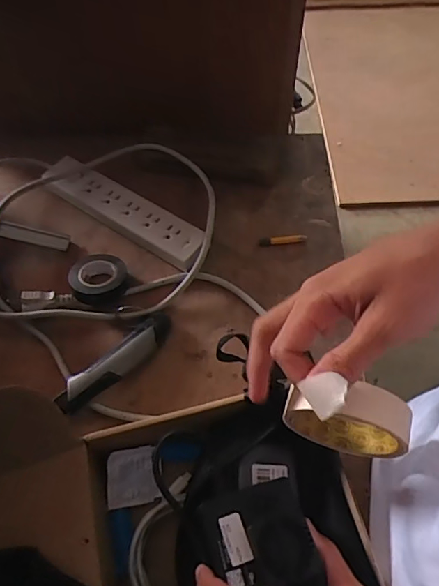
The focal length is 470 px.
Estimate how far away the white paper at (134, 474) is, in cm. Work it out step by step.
Edge pixels: (125, 449), (135, 506)
Physical size ~ 5.1 cm
Apparent size = sqrt((135 - 125)**2 + (506 - 449)**2) = 58 px
Distance = focal length * physical size / apparent size = 470 * 5.1 / 58 = 41.3 cm
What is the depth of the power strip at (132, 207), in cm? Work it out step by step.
Edge pixels: (51, 166), (197, 254)
Physical size ~ 21.1 cm
Apparent size = sqrt((197 - 51)**2 + (254 - 166)**2) = 170 px
Distance = focal length * physical size / apparent size = 470 * 21.1 / 170 = 58.3 cm
